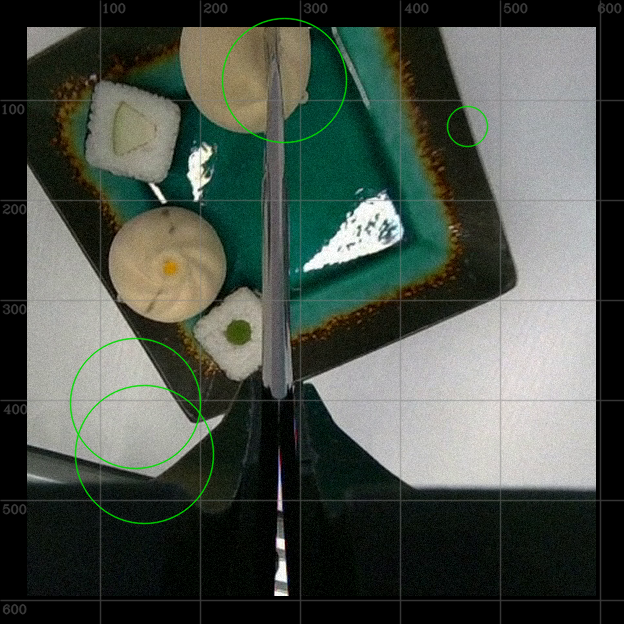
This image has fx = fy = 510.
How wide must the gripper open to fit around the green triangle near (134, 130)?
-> 1.7 centimetres
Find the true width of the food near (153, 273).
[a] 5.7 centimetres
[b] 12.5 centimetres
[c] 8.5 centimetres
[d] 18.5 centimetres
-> [a]
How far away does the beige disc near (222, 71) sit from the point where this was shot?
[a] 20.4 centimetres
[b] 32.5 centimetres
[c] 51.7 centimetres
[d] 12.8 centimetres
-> [a]
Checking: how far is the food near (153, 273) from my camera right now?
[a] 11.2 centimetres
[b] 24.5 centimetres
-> [b]
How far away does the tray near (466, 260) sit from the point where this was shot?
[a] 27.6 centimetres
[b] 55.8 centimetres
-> [a]
